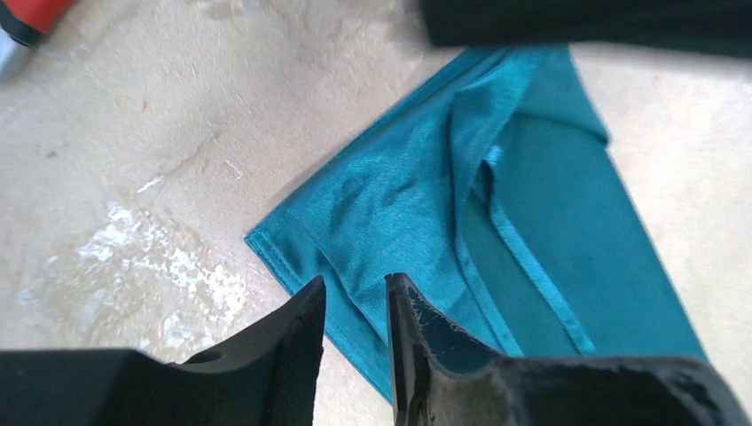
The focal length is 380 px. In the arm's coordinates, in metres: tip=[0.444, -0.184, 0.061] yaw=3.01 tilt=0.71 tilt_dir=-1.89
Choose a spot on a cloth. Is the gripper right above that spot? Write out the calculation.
Cloth: at (471, 199)
Going straight down, the gripper lands at: (352, 254)
Error right in the picture ≈ 0.061 m
Error up in the picture ≈ 0.028 m
Picture right, in the arm's axes = (cos(yaw), sin(yaw)) = (cos(3.01), sin(3.01)) = (-0.991, 0.131)
Picture up, in the arm's axes = (-sin(yaw), cos(yaw)) = (-0.131, -0.991)
Move = error right * picture right + error up * picture up = 0.061 * (-0.991, 0.131) + 0.028 * (-0.131, -0.991) = (-0.064, -0.020) m
New position = tip + move = (0.444, -0.184) + (-0.064, -0.020) = (0.380, -0.204) m
Distance to move = sqrt((-0.064)^2 + (-0.020)^2) = 0.067 m
Lined up (within 0.02 m)? 0.067 >= 0.02, so no
